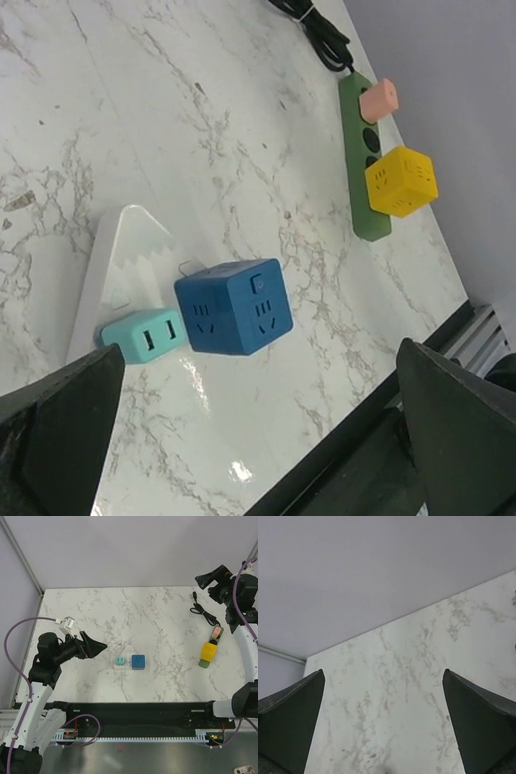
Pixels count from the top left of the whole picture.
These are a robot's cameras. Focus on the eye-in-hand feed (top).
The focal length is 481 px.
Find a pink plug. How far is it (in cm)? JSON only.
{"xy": [379, 98], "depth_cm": 62.8}
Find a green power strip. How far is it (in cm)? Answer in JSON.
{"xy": [357, 149], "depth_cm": 63.3}
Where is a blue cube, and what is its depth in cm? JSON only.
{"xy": [232, 306], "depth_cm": 33.1}
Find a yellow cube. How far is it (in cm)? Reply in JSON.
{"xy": [404, 181], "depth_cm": 56.5}
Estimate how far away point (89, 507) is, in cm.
12.2
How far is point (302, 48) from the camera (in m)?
0.653
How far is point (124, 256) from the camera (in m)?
0.338
